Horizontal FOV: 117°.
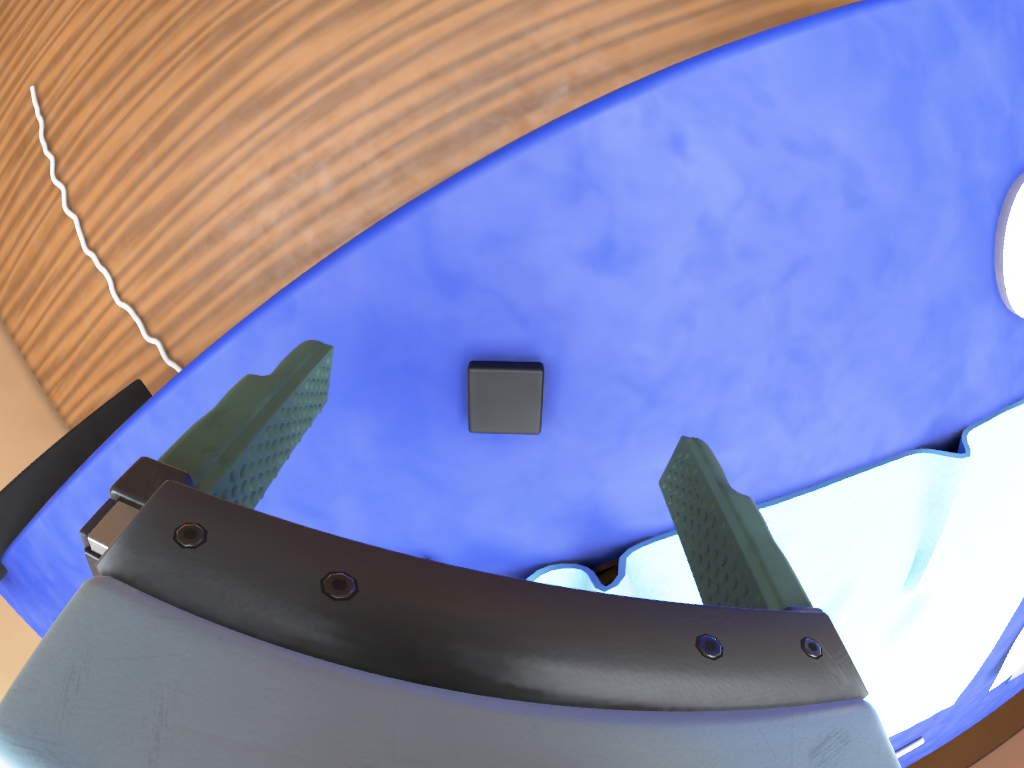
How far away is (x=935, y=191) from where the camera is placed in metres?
0.187

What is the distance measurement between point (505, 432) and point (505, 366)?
0.110ft

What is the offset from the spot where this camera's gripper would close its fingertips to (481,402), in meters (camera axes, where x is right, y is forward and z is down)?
(-0.012, 0.079, -0.002)

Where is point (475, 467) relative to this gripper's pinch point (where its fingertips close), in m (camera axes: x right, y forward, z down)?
(-0.017, 0.106, 0.033)

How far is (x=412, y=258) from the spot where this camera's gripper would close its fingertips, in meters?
0.099

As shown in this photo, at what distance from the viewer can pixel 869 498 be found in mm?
266

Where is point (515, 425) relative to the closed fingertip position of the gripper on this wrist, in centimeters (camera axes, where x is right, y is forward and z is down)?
(0.3, 8.4, 0.9)

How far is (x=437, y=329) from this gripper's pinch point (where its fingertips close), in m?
0.089

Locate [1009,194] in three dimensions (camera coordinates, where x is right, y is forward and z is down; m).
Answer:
(0.300, 0.178, -0.114)

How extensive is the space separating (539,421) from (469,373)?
40 millimetres

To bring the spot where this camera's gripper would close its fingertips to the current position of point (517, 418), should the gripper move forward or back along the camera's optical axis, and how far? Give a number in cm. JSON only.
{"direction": "forward", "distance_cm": 8.2}

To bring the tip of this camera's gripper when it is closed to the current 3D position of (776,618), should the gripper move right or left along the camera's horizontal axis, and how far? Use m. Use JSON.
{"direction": "right", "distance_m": 0.045}

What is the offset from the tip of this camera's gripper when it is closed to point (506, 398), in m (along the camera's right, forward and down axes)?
(-0.001, 0.078, -0.004)

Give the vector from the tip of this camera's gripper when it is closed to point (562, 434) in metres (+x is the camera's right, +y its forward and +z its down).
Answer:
(0.027, 0.097, 0.014)

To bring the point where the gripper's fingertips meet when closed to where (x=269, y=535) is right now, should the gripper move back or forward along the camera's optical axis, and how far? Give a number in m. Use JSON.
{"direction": "back", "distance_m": 0.095}

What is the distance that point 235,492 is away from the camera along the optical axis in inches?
3.41

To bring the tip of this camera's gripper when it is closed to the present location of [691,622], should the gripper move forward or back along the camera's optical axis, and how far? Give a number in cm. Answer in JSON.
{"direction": "back", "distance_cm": 8.9}

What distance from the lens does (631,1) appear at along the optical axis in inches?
29.39

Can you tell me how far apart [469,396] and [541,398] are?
0.033m

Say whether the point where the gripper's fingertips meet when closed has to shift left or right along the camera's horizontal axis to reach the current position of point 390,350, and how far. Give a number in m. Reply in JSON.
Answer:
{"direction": "left", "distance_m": 0.056}
